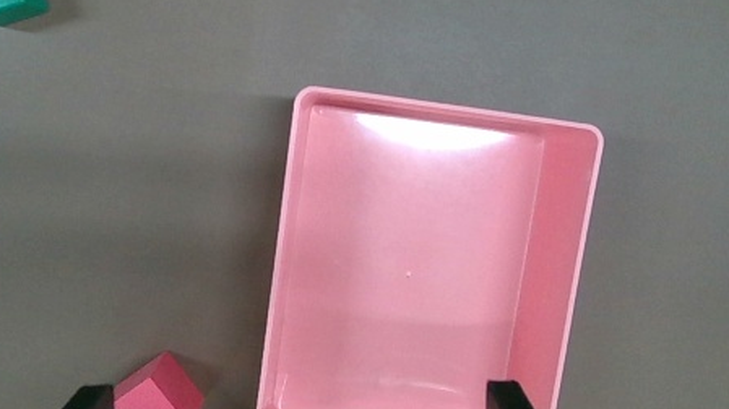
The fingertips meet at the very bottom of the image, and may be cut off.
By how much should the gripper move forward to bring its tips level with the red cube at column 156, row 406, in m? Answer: Close to 0.350 m.
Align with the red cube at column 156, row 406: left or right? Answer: I'm going with left.
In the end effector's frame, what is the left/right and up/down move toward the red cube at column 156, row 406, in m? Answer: It's 0.144 m to the left and 0.187 m down.
